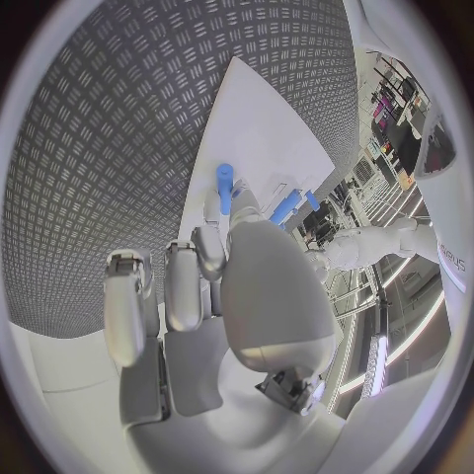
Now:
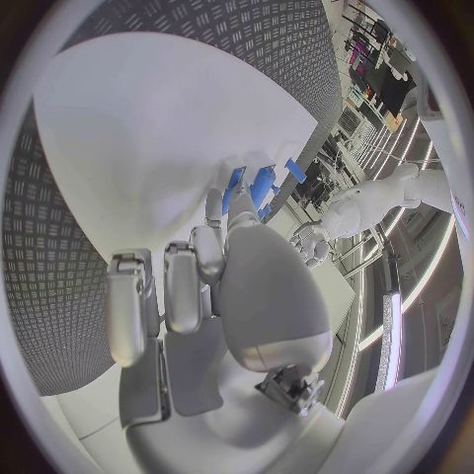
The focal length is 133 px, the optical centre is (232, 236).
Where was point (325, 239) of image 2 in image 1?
[325, 266]
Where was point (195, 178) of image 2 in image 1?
[258, 179]
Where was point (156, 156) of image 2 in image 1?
[250, 156]
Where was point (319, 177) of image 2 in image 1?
[327, 216]
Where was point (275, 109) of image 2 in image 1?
[309, 152]
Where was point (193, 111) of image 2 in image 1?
[275, 141]
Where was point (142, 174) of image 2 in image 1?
[240, 161]
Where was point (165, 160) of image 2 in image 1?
[252, 160]
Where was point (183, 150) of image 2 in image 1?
[261, 159]
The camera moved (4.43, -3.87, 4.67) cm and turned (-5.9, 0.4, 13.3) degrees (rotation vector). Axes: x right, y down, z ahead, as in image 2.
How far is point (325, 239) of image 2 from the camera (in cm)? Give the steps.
Same point in image 1: (325, 266)
Lens distortion: too large to triangulate
Depth by eye ≈ 33.1 cm
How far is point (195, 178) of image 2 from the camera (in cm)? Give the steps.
Same point in image 1: (258, 179)
Lens distortion: too large to triangulate
Depth by eye ≈ 9.9 cm
